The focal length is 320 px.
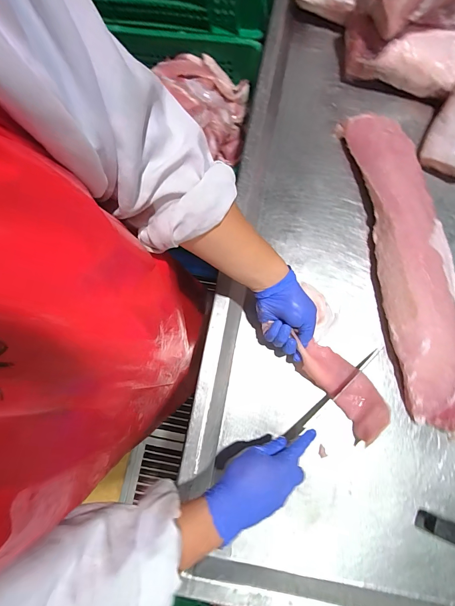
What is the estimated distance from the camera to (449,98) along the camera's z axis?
0.584m

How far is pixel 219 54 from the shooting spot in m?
0.825

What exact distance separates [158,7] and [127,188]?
762mm

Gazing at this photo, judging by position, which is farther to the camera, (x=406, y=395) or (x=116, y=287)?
(x=406, y=395)

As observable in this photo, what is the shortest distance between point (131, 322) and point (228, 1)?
826 mm

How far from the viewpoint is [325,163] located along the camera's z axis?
0.624 m

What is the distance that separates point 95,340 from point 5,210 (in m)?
0.104

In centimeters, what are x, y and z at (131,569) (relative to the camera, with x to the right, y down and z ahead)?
(-9.0, 25.3, 29.4)

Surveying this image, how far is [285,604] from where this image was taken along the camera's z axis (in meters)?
0.415

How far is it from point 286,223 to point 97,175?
394mm

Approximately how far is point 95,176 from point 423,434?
56.7 centimetres

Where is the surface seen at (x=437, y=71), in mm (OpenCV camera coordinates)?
(396, -431, 593)

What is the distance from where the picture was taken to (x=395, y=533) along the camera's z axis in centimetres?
45.4

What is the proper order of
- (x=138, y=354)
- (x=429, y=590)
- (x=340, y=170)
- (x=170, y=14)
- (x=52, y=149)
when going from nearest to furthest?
(x=52, y=149), (x=138, y=354), (x=429, y=590), (x=340, y=170), (x=170, y=14)

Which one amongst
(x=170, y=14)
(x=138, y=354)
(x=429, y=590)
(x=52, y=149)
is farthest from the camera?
(x=170, y=14)

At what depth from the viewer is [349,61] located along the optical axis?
633 millimetres

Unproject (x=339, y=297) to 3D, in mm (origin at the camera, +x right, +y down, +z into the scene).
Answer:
(199, -8, 549)

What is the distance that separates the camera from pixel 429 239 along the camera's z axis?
50.7 centimetres

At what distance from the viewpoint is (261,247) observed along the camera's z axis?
421mm

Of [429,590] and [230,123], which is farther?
[230,123]

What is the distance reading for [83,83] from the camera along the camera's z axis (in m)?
0.231

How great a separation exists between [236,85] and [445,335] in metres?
0.814

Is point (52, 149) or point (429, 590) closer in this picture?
point (52, 149)
